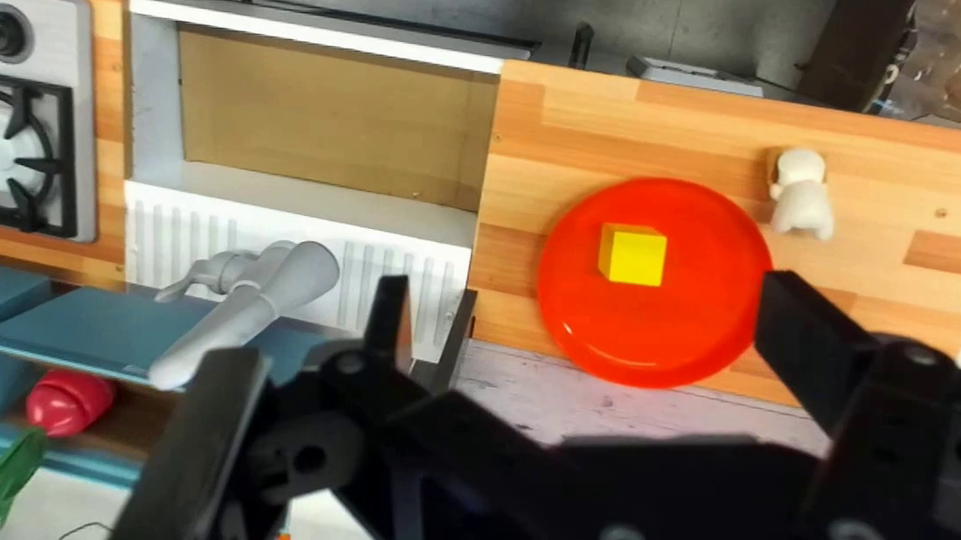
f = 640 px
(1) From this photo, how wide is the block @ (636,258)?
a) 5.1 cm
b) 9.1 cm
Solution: a
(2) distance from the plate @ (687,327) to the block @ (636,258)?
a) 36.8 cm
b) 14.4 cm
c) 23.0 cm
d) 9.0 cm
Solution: d
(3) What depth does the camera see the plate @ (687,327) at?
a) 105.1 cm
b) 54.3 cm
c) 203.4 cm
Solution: b
